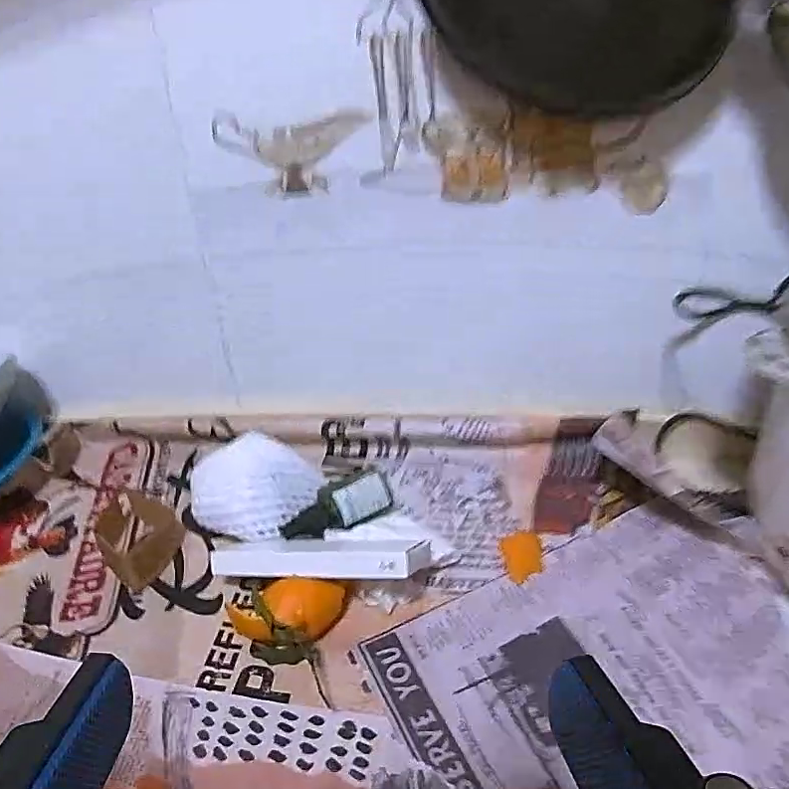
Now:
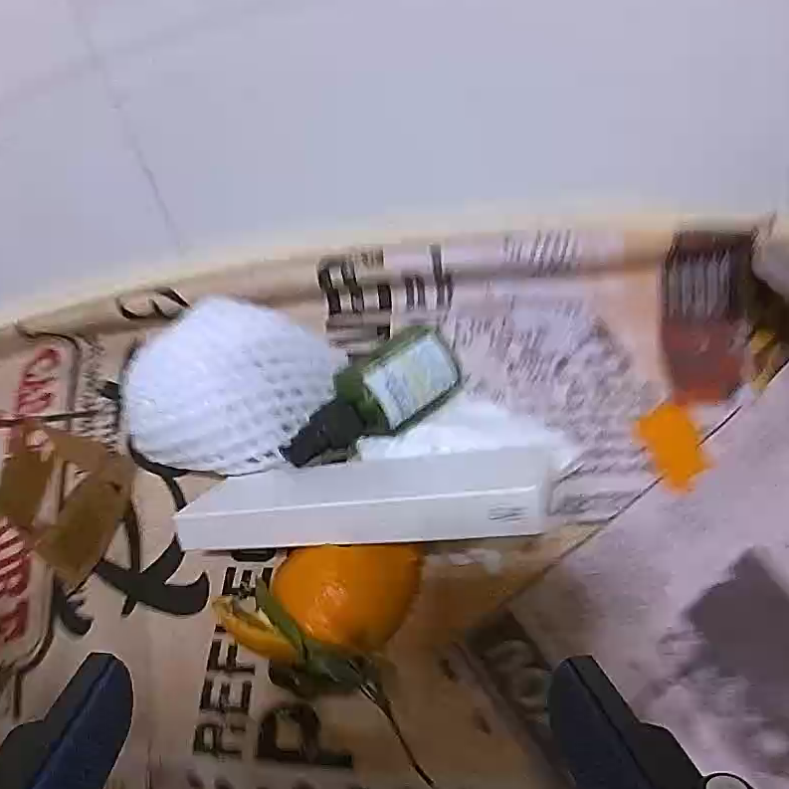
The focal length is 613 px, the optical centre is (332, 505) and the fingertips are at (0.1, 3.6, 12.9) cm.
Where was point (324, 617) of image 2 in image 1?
[289, 615]
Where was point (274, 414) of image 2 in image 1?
[278, 507]
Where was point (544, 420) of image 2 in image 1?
[443, 534]
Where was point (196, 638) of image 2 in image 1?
[210, 627]
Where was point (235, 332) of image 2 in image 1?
[262, 455]
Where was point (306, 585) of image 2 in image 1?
[283, 597]
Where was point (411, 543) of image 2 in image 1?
[343, 586]
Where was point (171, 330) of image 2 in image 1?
[222, 448]
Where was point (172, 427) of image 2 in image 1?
[213, 506]
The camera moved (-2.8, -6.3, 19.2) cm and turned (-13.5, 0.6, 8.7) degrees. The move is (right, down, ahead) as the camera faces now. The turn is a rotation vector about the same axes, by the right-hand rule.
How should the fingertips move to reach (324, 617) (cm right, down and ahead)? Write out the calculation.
In image 1: (289, 615)
Lens distortion: small
Corrected for the turn = (289, 615) rotated by (13.5, -0.6, -8.7) degrees = (289, 476)
Parallax in y = 476 − 617 = -141 px
Pixels from centre = 476 − 505 = -29 px
Depth = (focal length × move down − pixels from centre × move ahead) / parallax = (613 × (-6.3) − (-29) × 19.2) / (-141) = (-3861.9 − (-556.8)) / (-141) = -3305.1 / (-141) = 23.4 cm
Right of the camera = (x − centre x) × depth / focal length = (324 − 332) × 23.4 / 613 = -0.3 cm
Down from the camera = (y − centre y) × depth / focal length = (617 − 505) × 23.4 / 613 = 4.3 cm
From the fingertips = (right, down, depth) − fingertips = (-0.3, 4.3, 23.4) − (0.1, 3.6, 12.9) = (-0.4, 0.7, 10.5) cm
Between the fingers? no
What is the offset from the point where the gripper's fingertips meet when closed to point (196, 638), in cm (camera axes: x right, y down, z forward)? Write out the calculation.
In image 1: (210, 627)
Lens distortion: small
Corrected for the turn = (210, 627) rotated by (13.5, -0.6, -8.7) degrees = (215, 499)
Parallax in y = 499 − 638 = -139 px
Pixels from centre = 499 − 505 = -6 px
Depth = (focal length × move down − pixels from centre × move ahead) / parallax = (613 × (-6.3) − (-6) × 19.2) / (-139) = (-3861.9 − (-115.2)) / (-139) = -3746.7 / (-139) = 27.0 cm
Right of the camera ≈ -6.2 cm
Down from the camera ≈ 6.0 cm
From the fingertips = (right, down, depth) − fingertips = (-6.2, 6.0, 27.0) − (0.1, 3.6, 12.9) = (-6.3, 2.4, 14.1) cm
Between the fingers? no
